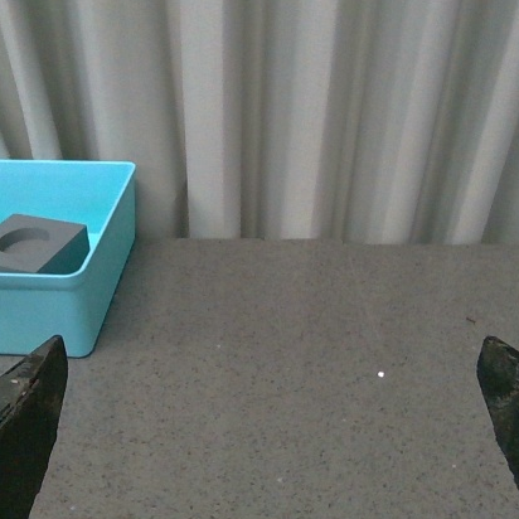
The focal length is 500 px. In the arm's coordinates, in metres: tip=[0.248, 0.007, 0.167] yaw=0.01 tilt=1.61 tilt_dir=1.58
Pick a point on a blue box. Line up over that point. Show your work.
Blue box: pixel (20, 309)
Spot straight below the gripper: below the image
Offset right in the image ~ -0.185 m
Offset up in the image ~ 0.274 m
Image right, in the arm's axes = (cos(yaw), sin(yaw)) = (cos(0.01), sin(0.01)) = (1.000, 0.010)
Image up, in the arm's axes = (-sin(yaw), cos(yaw)) = (-0.010, 1.000)
Move = offset right * image right + offset up * image up = -0.185 * (1.000, 0.010) + 0.274 * (-0.010, 1.000) = (-0.188, 0.272) m
Target = tip + move = (0.248, 0.007) + (-0.188, 0.272) = (0.060, 0.279) m
Length of the move = sqrt((-0.188)**2 + 0.272**2) = 0.331 m
Lined up before the move (within 0.02 m)? 0.331 >= 0.02, so no
